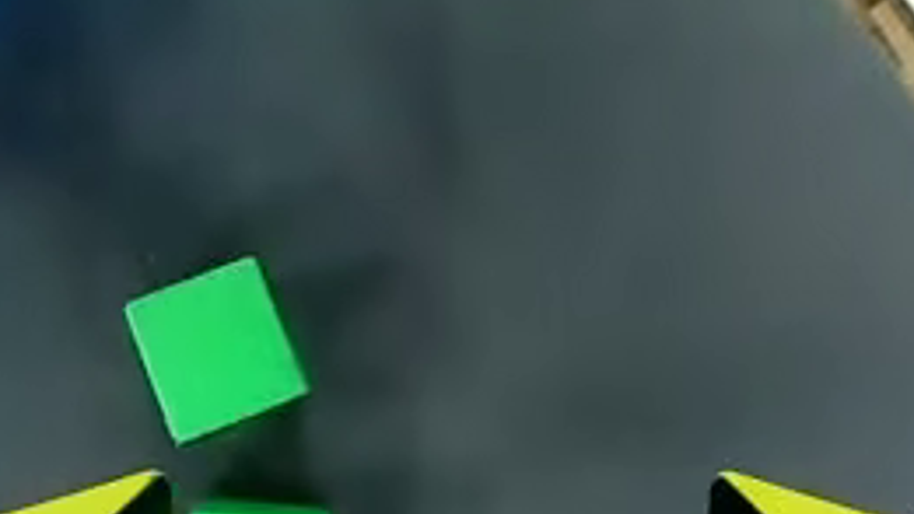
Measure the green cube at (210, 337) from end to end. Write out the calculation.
Real span ≈ 2.8 cm
Edge pixels: (189, 281), (242, 419)
Apparent span = sqrt((242 - 189)^2 + (419 - 281)^2) = 148 px
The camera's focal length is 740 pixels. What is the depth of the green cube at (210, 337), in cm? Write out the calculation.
Depth = focal length * real span / apparent span = 740 * 2.8 / 148 = 14.0 cm
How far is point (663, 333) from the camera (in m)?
0.184
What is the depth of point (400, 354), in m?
0.169
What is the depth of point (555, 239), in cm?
18.5
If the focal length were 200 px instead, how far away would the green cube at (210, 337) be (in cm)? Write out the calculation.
Depth = focal length * real span / apparent span = 200 * 2.8 / 148 = 3.8 cm
